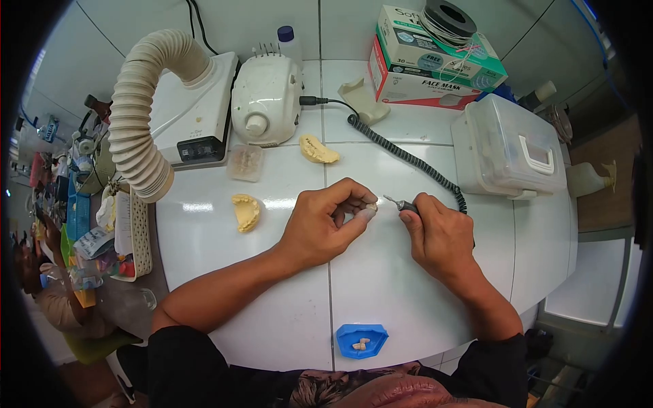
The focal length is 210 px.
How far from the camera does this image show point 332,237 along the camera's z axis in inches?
9.52

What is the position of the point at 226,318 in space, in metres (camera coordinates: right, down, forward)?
(-0.155, 0.181, 0.248)

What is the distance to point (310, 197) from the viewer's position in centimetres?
23.6

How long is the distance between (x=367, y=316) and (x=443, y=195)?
0.235 m

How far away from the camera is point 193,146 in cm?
26.2

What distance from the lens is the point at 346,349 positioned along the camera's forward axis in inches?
10.90

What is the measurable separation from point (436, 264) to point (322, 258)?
0.489ft

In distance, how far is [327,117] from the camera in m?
0.335

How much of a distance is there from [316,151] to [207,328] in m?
0.321

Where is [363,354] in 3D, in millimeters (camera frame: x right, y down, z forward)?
(57, 262, 275)

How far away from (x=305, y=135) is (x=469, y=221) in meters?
0.280

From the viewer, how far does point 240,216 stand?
0.300m

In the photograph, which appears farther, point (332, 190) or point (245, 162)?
point (245, 162)

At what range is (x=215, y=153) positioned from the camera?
0.891 ft

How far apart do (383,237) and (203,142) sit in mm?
308

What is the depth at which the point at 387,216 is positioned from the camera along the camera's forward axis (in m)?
0.319

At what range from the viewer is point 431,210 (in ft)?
0.830

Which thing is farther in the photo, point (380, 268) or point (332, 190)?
point (380, 268)

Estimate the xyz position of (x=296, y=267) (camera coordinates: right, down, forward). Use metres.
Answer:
(-0.040, 0.086, 0.247)

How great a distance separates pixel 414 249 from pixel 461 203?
0.134 metres
